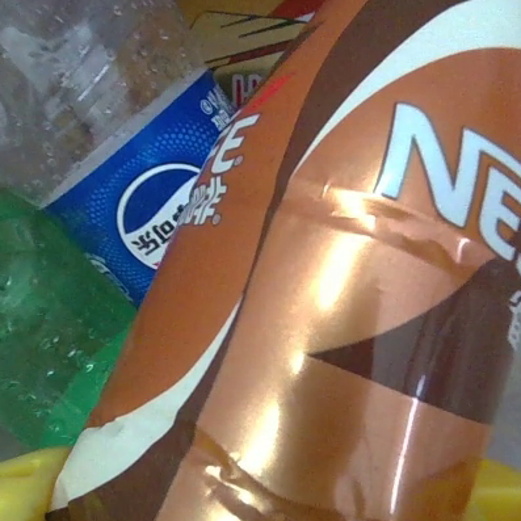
If I drag the frosted plastic bottle @ (74, 84) straight away from the orange-brown bottle @ (284, 441), which way does it move in the image, left or right?
left
With y measured upward from the image's bottom edge, which of the orange-brown bottle @ (284, 441) or the frosted plastic bottle @ (74, 84) comes first when sorting by y ascending?
the orange-brown bottle
If someone named the wrong side of the frosted plastic bottle @ (74, 84) for the orange-brown bottle @ (284, 441) from the camera's view, which side would a correction say: right or left?
right
If a depth image from this camera shows near things brighter, would the frosted plastic bottle @ (74, 84) appear darker than the orange-brown bottle @ (284, 441)?
yes
